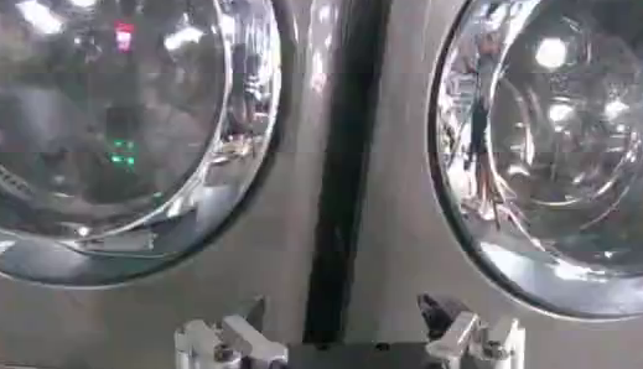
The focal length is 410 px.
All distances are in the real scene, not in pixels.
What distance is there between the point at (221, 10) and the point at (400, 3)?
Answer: ~23.4 centimetres.
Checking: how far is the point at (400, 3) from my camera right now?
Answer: ~55.7 centimetres.
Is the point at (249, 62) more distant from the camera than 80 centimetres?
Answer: No.
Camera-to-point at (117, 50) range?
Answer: ~54.9 centimetres.
